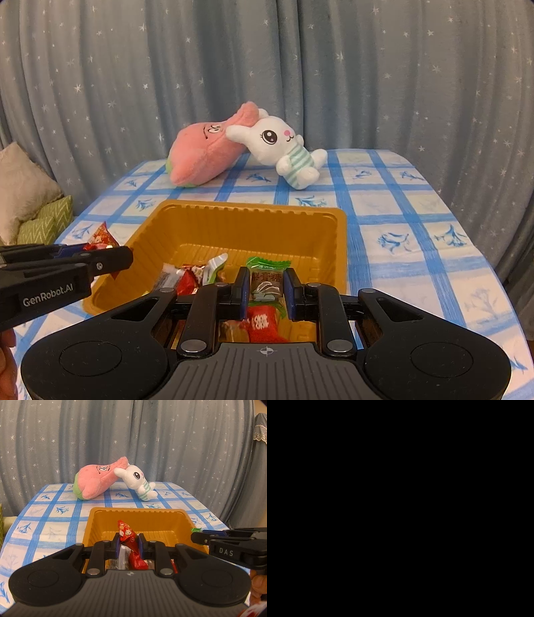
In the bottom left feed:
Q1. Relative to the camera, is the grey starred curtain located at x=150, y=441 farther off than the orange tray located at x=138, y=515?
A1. Yes

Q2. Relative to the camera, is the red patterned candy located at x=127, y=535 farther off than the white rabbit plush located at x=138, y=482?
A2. No

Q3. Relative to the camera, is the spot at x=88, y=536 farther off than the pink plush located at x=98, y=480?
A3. No

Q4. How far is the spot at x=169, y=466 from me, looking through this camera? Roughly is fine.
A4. About 77 centimeters.

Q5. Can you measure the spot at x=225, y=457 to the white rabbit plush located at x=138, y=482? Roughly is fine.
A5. Around 94 centimeters, point to point.

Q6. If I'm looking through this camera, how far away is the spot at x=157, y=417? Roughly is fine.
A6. Depth: 53 centimeters.

